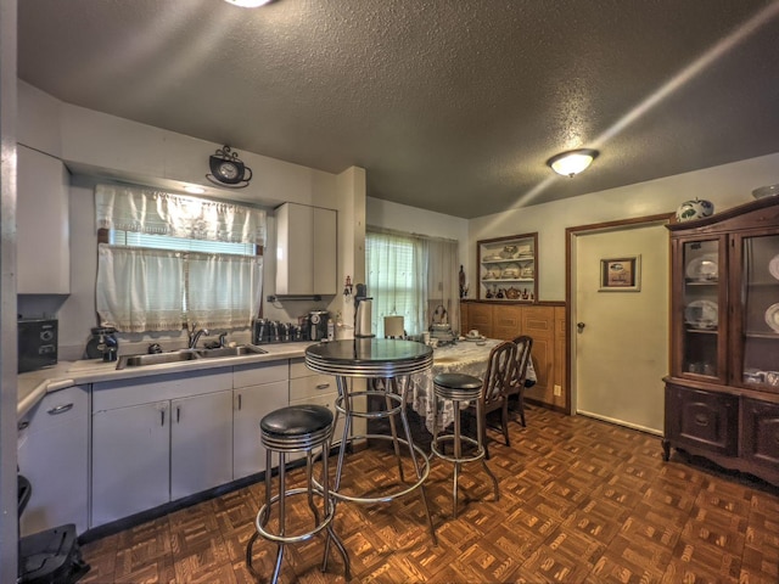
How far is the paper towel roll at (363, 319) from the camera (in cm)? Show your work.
Opposite edges: (363, 297), (363, 337)
Real span ≈ 30.2 cm
Span in the image = 337 - 297 = 40 px
Focal length ≈ 330 px
Depth = focal length * real span / span in the image = 330 * 30.2 / 40 = 249.2 cm
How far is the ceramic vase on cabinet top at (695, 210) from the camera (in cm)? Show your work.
Opposite edges: (675, 215), (714, 205)
Real span ≈ 30.8 cm
Span in the image = sqrt((714 - 675)^2 + (215 - 205)^2) = 40 px
Depth = focal length * real span / span in the image = 330 * 30.8 / 40 = 254.1 cm
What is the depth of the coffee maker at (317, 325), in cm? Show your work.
Opposite edges: (318, 310), (318, 341)
Real span ≈ 27.8 cm
Span in the image = 341 - 310 = 31 px
Depth = focal length * real span / span in the image = 330 * 27.8 / 31 = 295.9 cm
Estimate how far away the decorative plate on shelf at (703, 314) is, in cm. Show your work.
Opposite edges: (684, 314), (718, 314)
Real span ≈ 26.5 cm
Span in the image = 718 - 684 = 34 px
Depth = focal length * real span / span in the image = 330 * 26.5 / 34 = 257.2 cm
